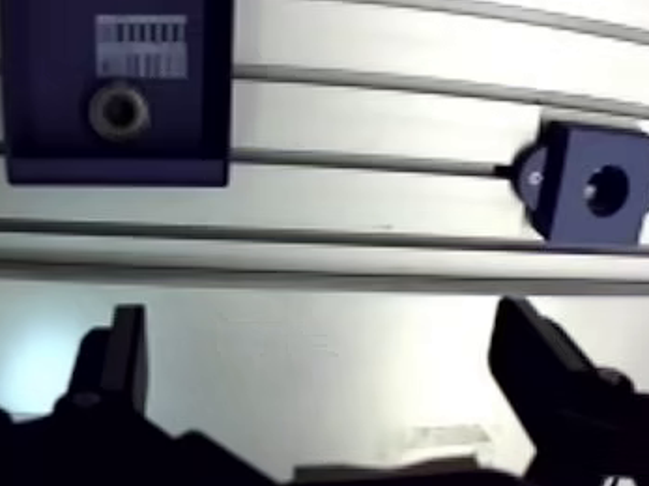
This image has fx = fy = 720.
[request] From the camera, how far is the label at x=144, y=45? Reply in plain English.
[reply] It's roughly 37.7 cm from the lens.
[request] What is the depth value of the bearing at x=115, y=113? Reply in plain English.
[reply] 38.5 cm or so.
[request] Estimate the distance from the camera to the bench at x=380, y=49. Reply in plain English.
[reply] That's 40.8 cm.
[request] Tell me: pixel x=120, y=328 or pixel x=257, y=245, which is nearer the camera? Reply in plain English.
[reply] Pixel x=120, y=328 is closest.
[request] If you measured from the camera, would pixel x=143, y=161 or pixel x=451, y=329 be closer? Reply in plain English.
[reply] Pixel x=143, y=161 is nearer the lens.
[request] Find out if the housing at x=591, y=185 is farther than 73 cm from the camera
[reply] no
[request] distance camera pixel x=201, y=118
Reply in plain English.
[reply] It's 39.9 cm away.
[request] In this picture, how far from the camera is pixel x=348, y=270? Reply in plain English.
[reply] Roughly 46.0 cm from the viewpoint.
